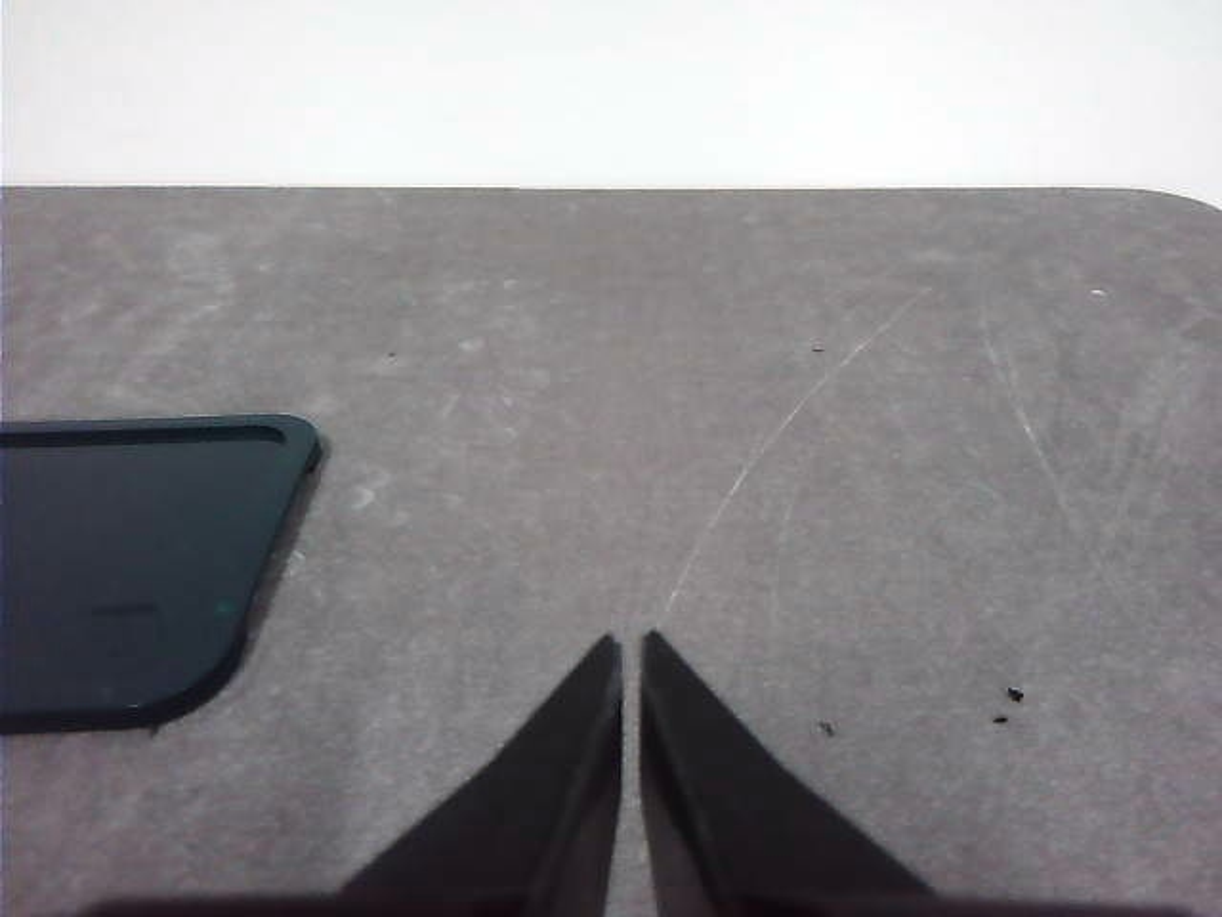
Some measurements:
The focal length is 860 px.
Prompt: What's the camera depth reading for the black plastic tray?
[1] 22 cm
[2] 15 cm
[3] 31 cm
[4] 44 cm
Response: [3]

